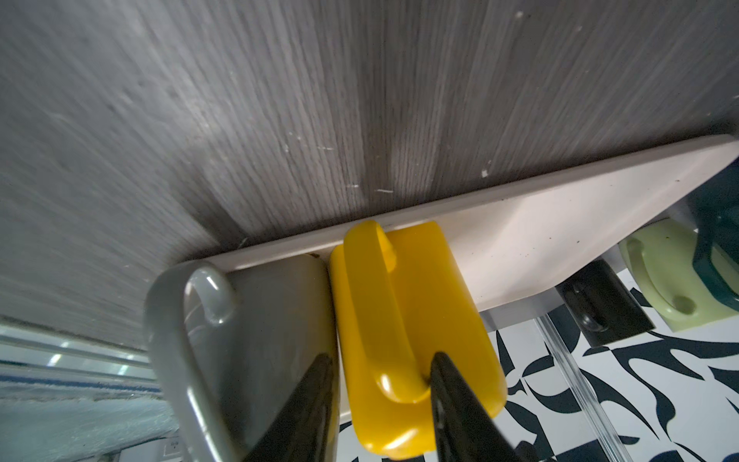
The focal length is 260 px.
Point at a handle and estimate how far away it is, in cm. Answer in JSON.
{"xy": [370, 257], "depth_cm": 9.9}
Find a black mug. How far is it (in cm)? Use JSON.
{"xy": [606, 312], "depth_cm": 35.6}
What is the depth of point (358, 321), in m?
0.090
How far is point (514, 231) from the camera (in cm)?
21.4
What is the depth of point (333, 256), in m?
0.157
